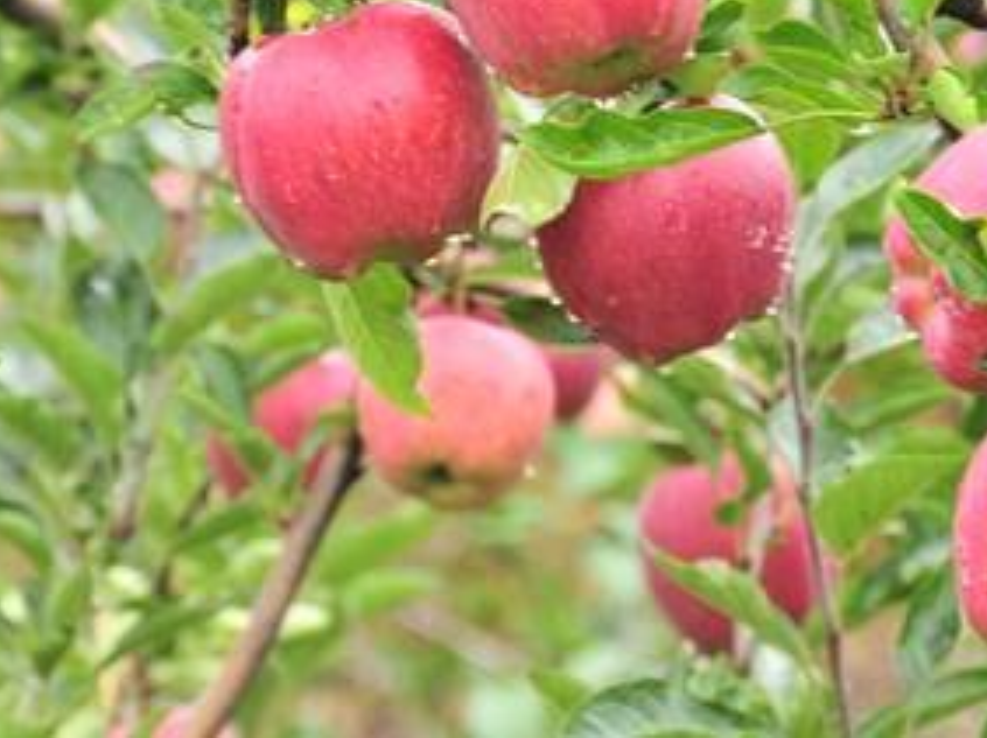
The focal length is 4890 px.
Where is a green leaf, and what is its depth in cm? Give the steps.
Location: (635, 138)
Endpoints: (526, 145), (761, 127)
Span in pixels = √((761 − 526)² + (145 − 127)²) = 236 px
Actual span ≈ 6.9 cm
Distance = focal length × actual span ÷ span in pixels = 4890 × 6.9 ÷ 236 = 143.0 cm
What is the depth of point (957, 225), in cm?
139.2
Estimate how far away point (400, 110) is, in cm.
145.2
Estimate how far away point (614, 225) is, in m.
1.485
